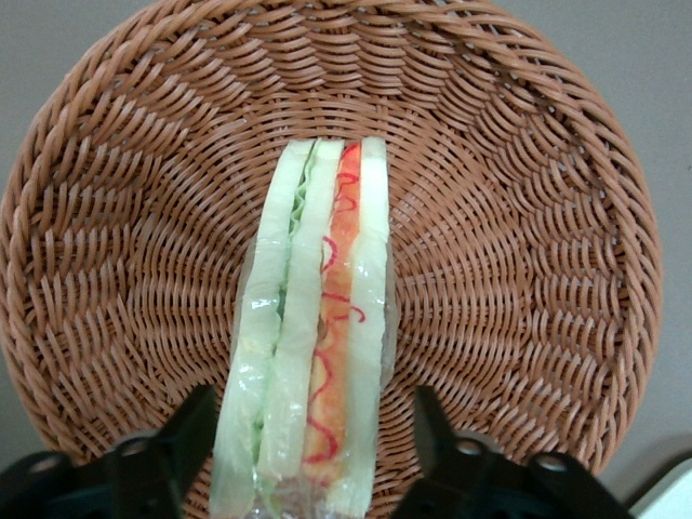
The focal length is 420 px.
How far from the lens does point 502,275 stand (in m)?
0.219

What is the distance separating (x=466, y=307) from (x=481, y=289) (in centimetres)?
1.3

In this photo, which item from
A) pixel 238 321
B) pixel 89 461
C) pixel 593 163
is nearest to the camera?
pixel 238 321

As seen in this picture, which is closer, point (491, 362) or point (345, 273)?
point (345, 273)

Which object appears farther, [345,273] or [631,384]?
[631,384]

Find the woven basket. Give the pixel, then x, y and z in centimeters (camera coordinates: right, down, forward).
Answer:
[519, 271], at (9.0, 0.4, 22.1)

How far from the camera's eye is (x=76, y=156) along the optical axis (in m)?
0.181

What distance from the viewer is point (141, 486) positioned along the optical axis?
91 mm

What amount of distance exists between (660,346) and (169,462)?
10.38 inches

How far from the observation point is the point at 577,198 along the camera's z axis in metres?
0.183

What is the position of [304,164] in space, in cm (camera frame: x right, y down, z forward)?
(-1.9, -4.2, 17.5)

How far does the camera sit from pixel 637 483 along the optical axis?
0.260m

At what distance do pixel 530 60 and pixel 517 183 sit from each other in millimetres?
61

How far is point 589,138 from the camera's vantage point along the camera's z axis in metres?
0.162

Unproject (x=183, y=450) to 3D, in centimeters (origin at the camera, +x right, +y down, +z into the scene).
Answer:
(-4.9, 5.4, 12.2)

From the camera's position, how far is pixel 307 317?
0.139m

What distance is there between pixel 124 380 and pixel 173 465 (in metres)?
0.135

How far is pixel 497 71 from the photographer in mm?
168
